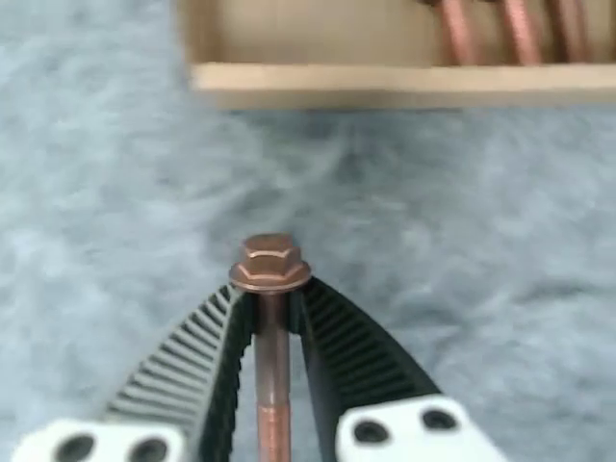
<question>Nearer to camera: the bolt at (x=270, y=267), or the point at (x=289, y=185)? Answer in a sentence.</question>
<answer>Between the bolt at (x=270, y=267) and the point at (x=289, y=185), the lens is nearest to the bolt at (x=270, y=267).</answer>
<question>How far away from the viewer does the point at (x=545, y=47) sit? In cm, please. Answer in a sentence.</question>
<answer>In this image, the depth of the point at (x=545, y=47) is roughly 14.4cm.</answer>
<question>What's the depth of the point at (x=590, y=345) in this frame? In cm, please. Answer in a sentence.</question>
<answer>The photo places the point at (x=590, y=345) at a depth of 15.1cm.</answer>
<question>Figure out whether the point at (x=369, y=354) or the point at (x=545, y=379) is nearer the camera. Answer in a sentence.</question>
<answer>Comparing how far the point at (x=545, y=379) and the point at (x=369, y=354) are from the camera, the nearer is the point at (x=369, y=354).</answer>
